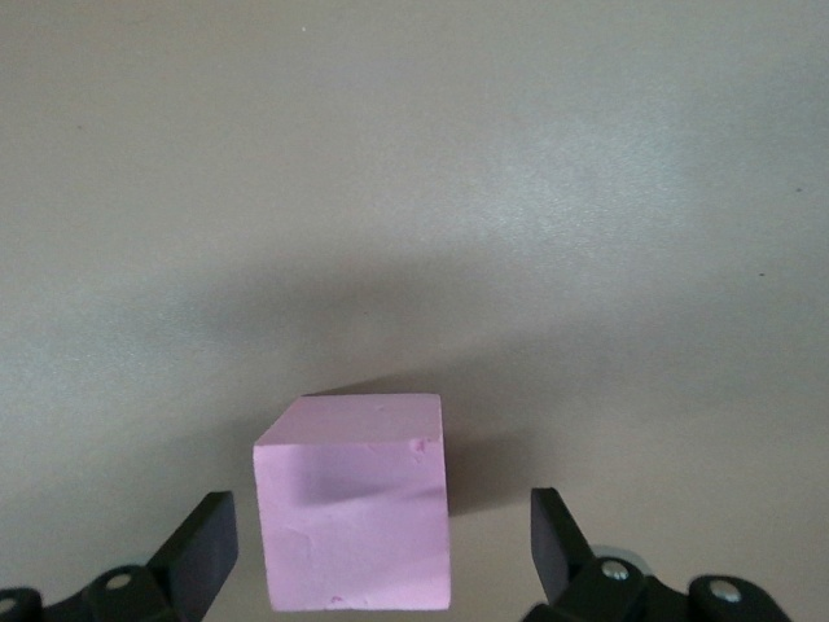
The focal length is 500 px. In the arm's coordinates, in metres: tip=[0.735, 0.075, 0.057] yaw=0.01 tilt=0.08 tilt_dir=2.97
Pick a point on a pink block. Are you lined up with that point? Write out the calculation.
Pink block: pixel (352, 518)
Spot straight below the gripper: (385, 491)
Gap right in the image ≈ -0.011 m
Gap up in the image ≈ -0.009 m
Image right, in the arm's axes = (cos(yaw), sin(yaw)) = (cos(0.01), sin(0.01)) = (1.000, 0.010)
Image up, in the arm's axes = (-sin(yaw), cos(yaw)) = (-0.010, 1.000)
Move = gap right * image right + gap up * image up = -0.011 * (1.000, 0.010) + (-0.009) * (-0.010, 1.000) = (-0.011, -0.009) m
Target = tip + move = (0.735, 0.075) + (-0.011, -0.009) = (0.724, 0.066) m
Length of the move = sqrt((-0.011)^2 + (-0.009)^2) = 0.014 m
Lined up (within 0.02 m)? 0.014 < 0.02, so yes
